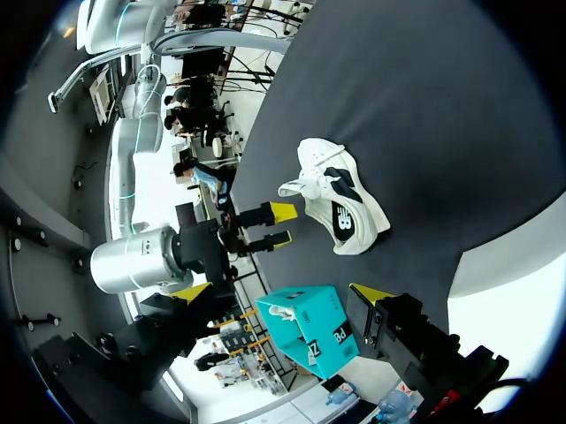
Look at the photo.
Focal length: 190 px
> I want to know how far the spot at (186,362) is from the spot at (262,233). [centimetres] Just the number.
330.1
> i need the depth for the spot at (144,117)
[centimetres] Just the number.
42.4
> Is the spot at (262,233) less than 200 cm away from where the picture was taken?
Yes.
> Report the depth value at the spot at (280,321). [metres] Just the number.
0.802
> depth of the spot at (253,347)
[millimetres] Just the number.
2423
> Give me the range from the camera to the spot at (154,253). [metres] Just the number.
0.221
